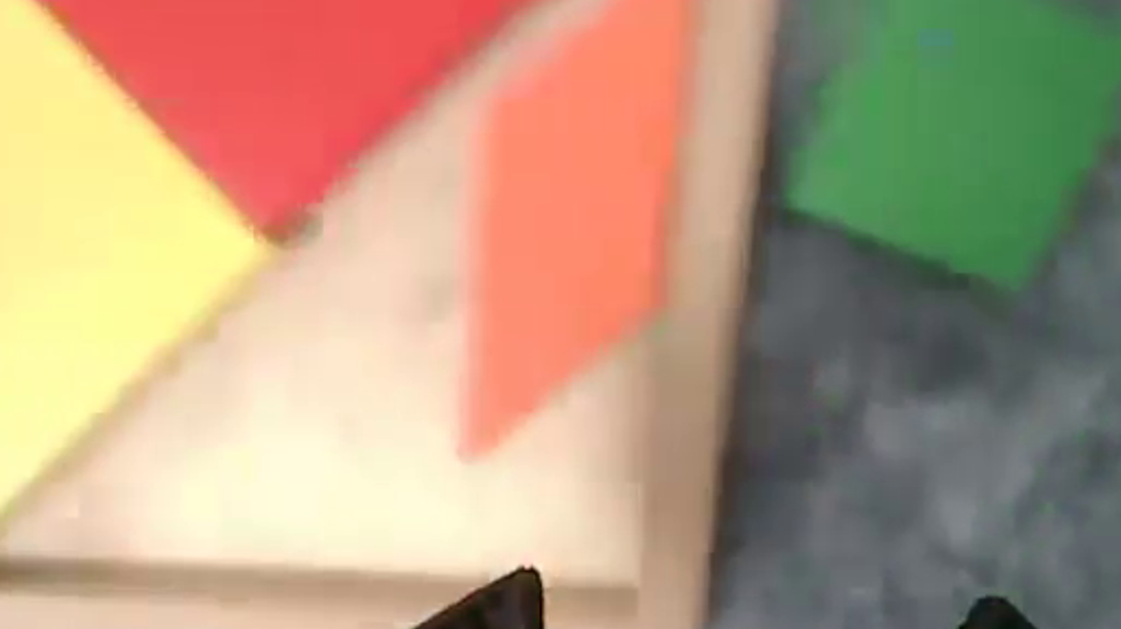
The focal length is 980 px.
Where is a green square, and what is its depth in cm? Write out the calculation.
Location: (964, 108)
Endpoints: (845, 63), (1083, 178)
Span in pixels = √((1083 - 845)² + (178 - 63)²) = 264 px
True span ≈ 3.6 cm
Distance = focal length · true span / span in pixels = 980 · 3.6 / 264 = 13.4 cm
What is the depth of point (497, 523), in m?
0.148
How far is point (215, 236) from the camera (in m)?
0.135
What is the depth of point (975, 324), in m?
0.146
